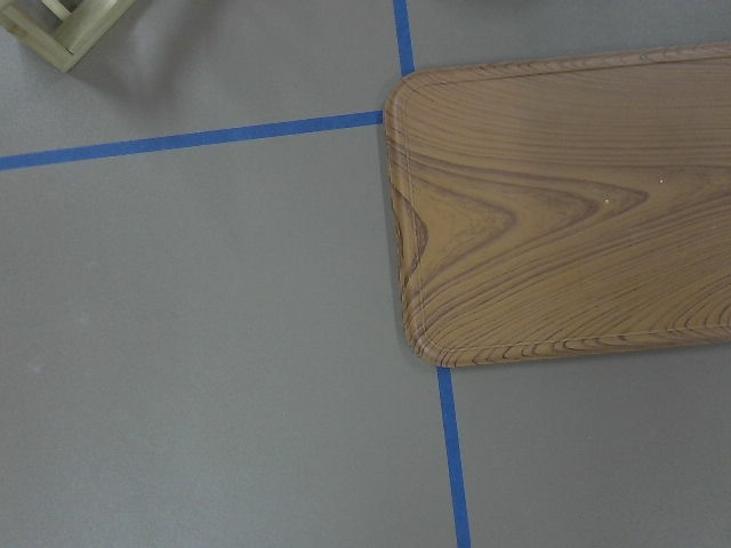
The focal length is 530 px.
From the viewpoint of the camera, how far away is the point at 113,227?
0.40 metres

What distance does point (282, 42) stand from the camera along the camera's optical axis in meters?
0.40

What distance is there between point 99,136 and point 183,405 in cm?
21.2

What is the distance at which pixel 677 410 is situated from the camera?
1.276ft

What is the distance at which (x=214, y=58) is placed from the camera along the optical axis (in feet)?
1.31

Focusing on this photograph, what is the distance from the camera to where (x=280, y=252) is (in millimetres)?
397

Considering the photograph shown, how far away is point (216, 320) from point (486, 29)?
0.30 meters

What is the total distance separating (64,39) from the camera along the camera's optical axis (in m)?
0.39

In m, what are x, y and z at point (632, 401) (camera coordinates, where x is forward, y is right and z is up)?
(0.390, 0.195, -0.091)

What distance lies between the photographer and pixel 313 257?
0.40 metres

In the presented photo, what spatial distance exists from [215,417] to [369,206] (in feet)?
0.64

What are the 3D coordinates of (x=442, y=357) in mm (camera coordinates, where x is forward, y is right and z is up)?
(384, 55, -58)

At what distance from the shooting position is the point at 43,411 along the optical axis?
399mm

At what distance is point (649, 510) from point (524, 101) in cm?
31.3

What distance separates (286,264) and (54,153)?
195 millimetres

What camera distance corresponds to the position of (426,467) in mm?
392

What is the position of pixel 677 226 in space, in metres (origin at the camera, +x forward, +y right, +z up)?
(0.381, 0.224, 0.036)

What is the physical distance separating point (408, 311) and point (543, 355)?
102 mm
